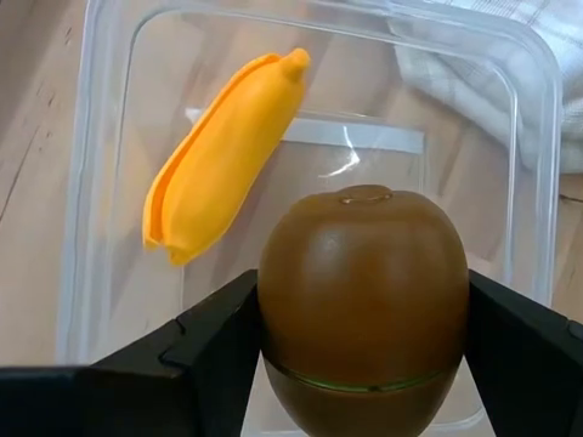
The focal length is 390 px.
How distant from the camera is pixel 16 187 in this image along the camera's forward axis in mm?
189

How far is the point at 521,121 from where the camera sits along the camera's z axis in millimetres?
198

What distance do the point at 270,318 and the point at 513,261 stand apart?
18.3cm

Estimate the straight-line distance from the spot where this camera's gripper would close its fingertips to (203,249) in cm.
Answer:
7.8

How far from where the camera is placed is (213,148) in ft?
0.53

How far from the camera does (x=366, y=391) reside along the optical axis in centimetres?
8.0

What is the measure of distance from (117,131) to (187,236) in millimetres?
74

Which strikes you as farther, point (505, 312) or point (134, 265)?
point (134, 265)

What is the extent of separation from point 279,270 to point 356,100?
0.14m

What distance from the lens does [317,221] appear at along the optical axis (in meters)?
0.09

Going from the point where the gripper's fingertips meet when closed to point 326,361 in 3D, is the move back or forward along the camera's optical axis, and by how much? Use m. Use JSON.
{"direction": "back", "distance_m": 0.027}

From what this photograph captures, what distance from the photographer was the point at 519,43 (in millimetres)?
186

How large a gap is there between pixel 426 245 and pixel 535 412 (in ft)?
0.12

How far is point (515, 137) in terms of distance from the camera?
0.668 ft

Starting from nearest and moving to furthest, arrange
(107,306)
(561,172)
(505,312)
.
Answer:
(505,312)
(107,306)
(561,172)

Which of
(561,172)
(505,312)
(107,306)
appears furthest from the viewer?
(561,172)

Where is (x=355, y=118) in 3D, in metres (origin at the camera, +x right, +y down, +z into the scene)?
(0.034, -0.053, 0.205)

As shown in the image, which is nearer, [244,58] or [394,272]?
[394,272]

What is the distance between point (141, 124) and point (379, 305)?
160 millimetres

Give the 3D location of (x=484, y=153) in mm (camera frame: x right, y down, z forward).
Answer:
(109, -37, 212)

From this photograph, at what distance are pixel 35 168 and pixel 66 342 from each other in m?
0.08

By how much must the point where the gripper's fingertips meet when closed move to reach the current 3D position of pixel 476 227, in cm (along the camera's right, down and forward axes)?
(8.3, -1.5, 10.4)

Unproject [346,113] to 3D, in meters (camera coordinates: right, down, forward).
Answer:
(0.029, -0.055, 0.205)

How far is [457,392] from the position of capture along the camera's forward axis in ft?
0.69

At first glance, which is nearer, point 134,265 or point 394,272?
point 394,272

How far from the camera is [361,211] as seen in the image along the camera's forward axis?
8.5 centimetres

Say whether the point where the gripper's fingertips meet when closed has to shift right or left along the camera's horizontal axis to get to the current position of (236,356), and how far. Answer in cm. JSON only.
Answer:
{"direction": "left", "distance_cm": 3.2}
